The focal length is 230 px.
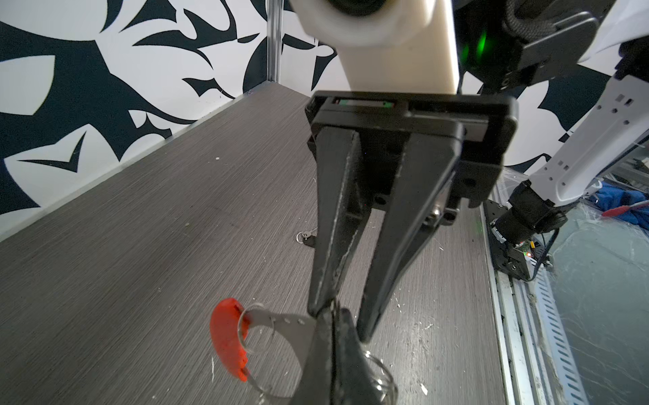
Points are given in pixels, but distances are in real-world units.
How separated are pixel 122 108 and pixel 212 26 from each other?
270mm

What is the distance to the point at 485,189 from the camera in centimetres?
11.9

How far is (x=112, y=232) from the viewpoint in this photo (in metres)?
0.357

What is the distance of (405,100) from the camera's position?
102 mm

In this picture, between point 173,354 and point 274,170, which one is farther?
point 274,170

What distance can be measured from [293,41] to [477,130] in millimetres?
797

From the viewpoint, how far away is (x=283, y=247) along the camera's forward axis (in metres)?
0.394

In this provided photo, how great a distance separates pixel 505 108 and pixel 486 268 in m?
0.472

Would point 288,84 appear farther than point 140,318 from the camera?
Yes

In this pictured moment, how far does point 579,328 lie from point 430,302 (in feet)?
0.951

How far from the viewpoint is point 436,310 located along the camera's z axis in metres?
0.379

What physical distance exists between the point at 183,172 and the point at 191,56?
0.259 m

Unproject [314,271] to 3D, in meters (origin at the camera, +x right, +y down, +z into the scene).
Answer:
(-0.004, 0.027, 0.096)

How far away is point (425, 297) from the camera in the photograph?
1.279 feet

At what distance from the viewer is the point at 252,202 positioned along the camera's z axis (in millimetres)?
441

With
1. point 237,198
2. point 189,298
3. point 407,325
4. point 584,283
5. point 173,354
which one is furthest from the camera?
point 584,283

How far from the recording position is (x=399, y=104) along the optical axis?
0.103 m

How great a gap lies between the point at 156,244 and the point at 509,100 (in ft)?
1.436

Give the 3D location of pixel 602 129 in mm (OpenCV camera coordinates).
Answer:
(385, -94, 295)

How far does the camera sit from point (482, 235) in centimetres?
50.8

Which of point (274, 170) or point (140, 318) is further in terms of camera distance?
point (274, 170)

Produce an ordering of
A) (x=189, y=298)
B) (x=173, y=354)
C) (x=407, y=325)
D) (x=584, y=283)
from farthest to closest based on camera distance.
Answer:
(x=584, y=283) → (x=407, y=325) → (x=189, y=298) → (x=173, y=354)

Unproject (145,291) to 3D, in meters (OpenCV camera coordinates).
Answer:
(-0.238, 0.111, 0.317)
